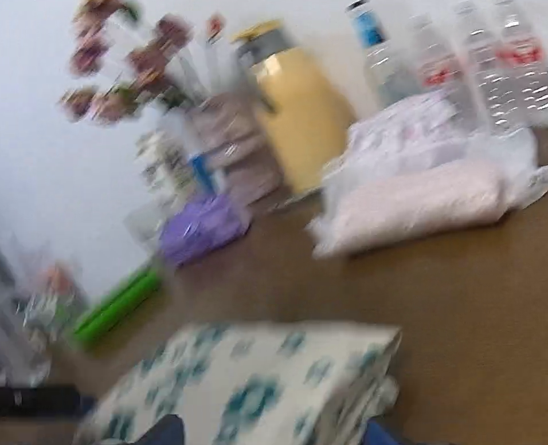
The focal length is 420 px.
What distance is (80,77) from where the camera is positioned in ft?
3.97

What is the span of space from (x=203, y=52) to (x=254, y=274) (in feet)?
1.75

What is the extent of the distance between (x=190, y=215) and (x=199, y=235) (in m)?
0.04

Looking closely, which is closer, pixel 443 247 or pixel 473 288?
pixel 473 288

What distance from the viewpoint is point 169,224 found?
0.67 m

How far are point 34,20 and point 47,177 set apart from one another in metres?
0.69

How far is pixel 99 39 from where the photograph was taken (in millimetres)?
714

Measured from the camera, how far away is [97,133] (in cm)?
130.3

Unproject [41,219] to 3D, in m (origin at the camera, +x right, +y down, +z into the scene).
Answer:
(-1.101, -0.068, 1.826)

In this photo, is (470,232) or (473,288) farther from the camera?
(470,232)

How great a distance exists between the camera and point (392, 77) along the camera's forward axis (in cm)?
62.6

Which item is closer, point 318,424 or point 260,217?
point 318,424

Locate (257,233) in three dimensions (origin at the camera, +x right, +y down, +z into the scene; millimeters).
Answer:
(-24, 16, 636)

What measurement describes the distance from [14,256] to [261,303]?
2.48m

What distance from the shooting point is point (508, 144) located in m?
0.43

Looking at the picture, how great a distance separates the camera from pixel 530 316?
0.21 metres

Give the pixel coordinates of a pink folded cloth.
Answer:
(424, 203)

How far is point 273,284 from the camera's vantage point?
0.43m
